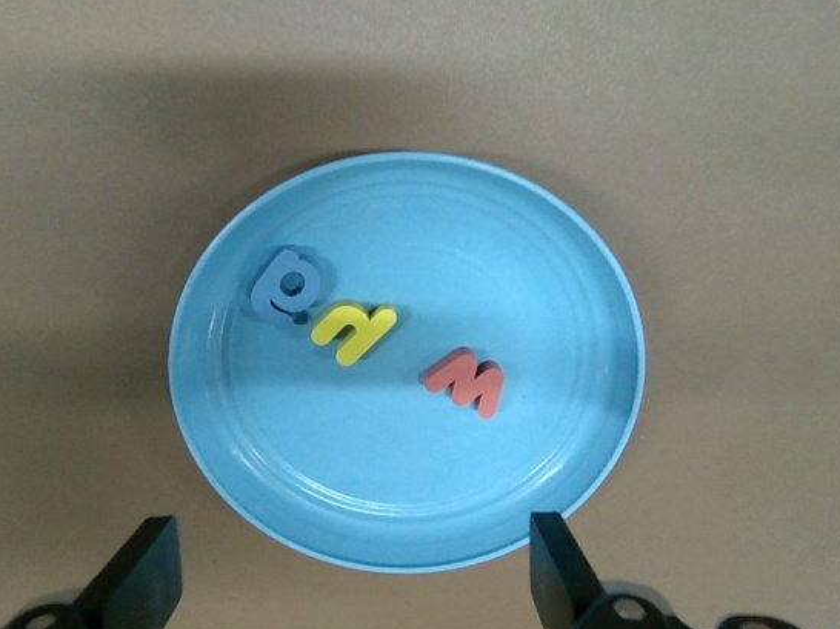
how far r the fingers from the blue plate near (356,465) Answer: Approx. 12.1 cm.
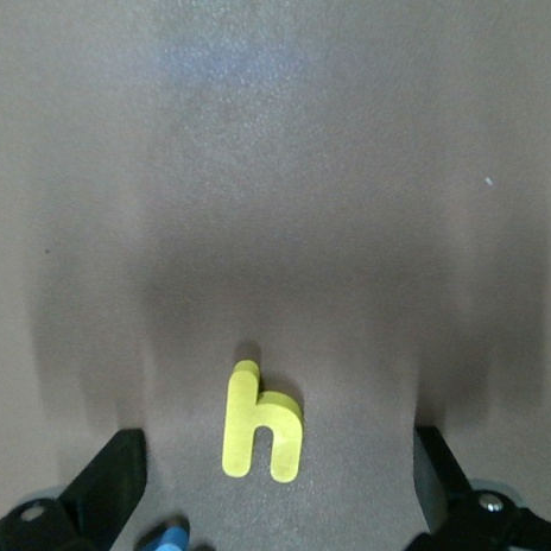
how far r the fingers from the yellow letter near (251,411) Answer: Approx. 3.6 cm.
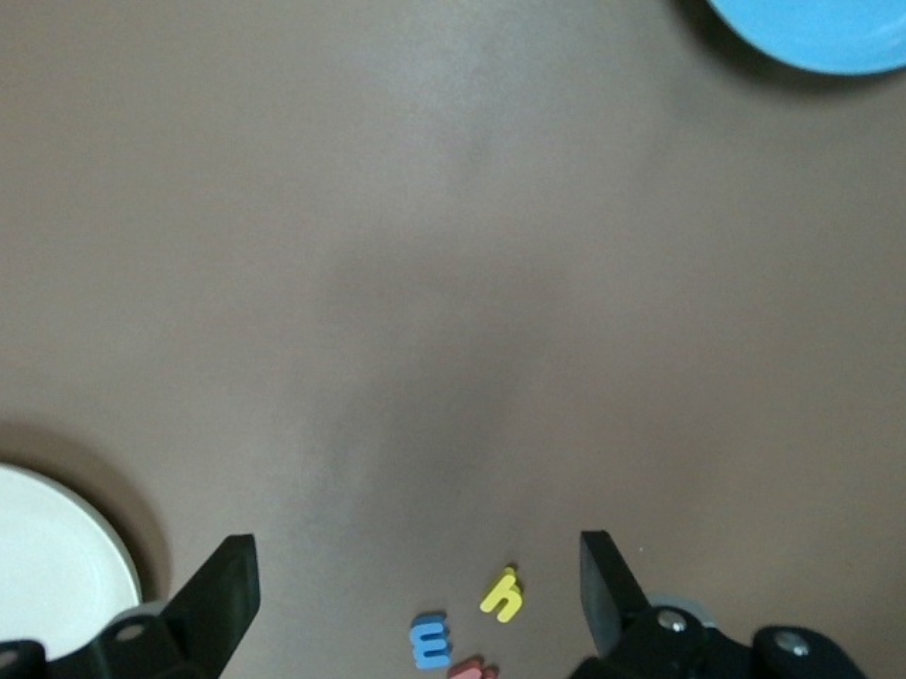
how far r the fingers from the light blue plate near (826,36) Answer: Approx. 32.1 cm.
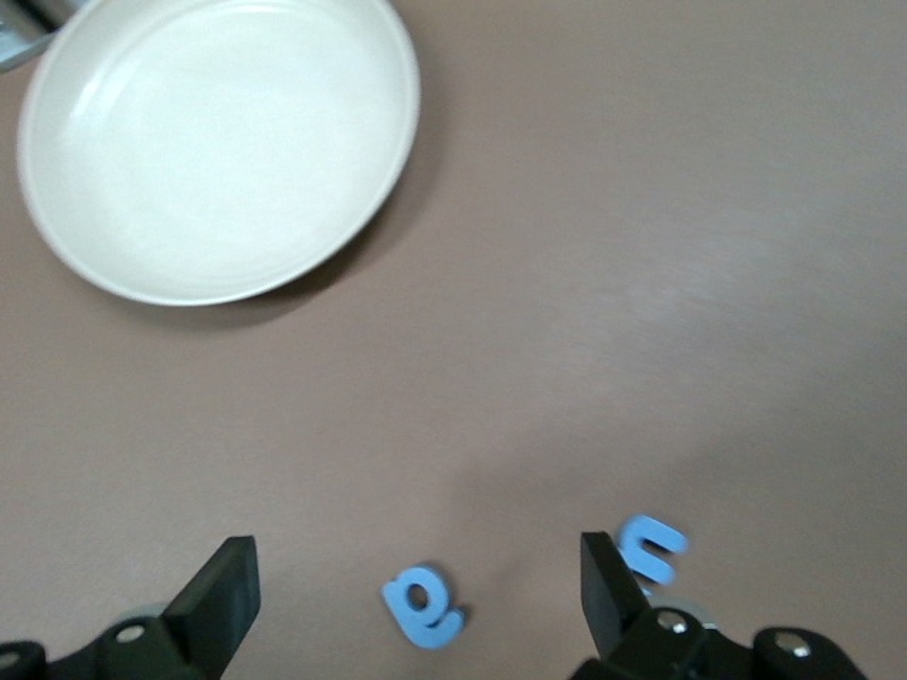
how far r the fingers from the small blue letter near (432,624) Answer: Approx. 9.1 cm.
